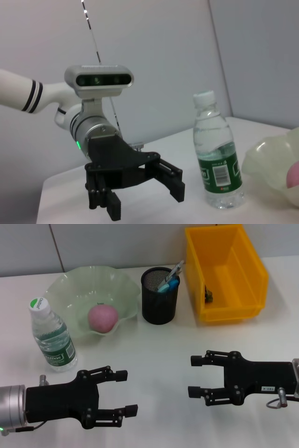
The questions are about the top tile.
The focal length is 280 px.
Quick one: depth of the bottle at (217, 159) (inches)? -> around 16.3 in
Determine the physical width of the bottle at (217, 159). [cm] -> around 5.9 cm
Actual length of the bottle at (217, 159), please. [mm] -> around 178 mm
